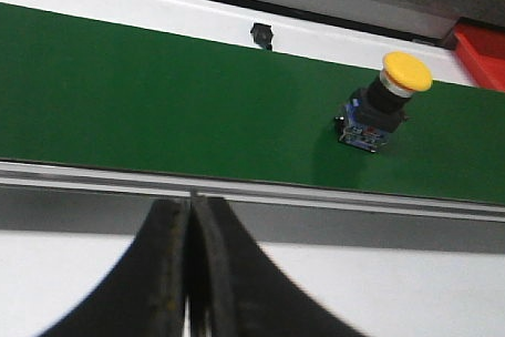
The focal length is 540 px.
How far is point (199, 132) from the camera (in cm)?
38.3
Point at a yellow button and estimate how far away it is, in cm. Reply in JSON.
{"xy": [404, 69], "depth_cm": 39.5}
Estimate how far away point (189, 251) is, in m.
0.111
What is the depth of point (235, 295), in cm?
7.8
